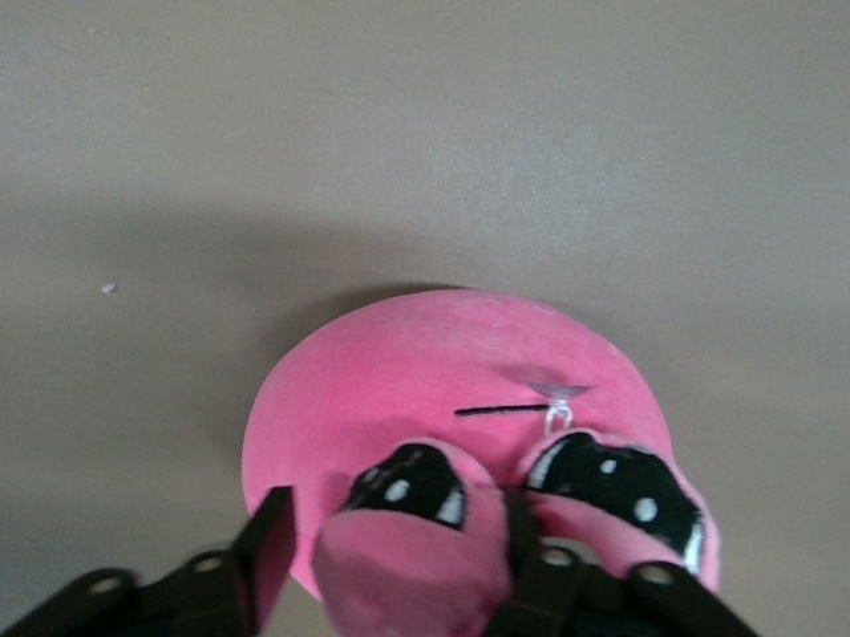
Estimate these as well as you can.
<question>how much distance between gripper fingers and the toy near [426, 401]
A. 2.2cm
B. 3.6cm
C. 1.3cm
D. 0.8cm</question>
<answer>B</answer>
